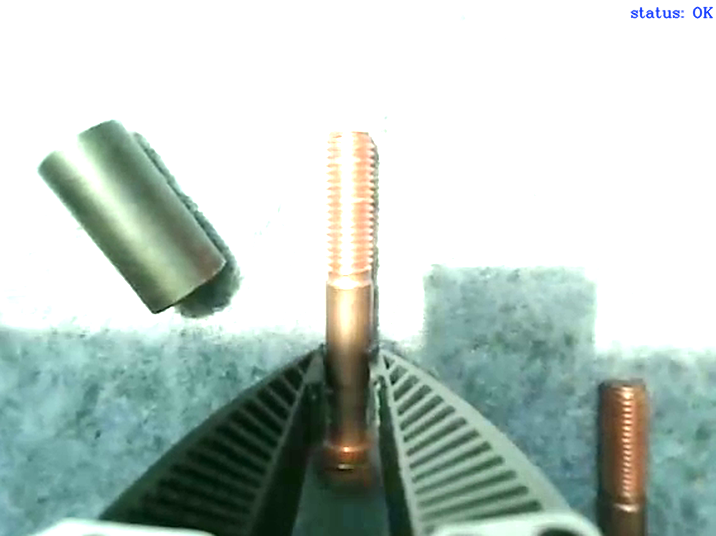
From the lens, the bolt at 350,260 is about five inches away.
